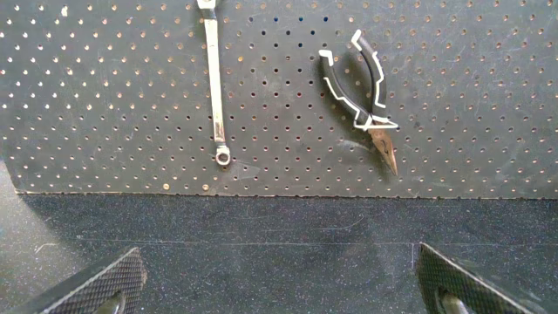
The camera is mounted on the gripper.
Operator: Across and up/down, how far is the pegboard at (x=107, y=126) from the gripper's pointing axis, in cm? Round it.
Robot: Left: 22 cm, down: 4 cm.
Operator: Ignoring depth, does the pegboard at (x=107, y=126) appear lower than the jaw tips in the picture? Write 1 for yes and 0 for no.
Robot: 0.
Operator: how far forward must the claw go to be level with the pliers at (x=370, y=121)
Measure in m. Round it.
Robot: 0.22 m.
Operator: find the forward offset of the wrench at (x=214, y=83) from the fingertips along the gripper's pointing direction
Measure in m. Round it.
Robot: 0.24 m.
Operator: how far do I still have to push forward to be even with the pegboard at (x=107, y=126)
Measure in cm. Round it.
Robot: 24 cm.
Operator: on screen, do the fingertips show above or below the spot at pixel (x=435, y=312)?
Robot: Above.
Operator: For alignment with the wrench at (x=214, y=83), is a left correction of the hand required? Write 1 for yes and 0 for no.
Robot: 1
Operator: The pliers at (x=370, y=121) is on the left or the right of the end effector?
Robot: Right.
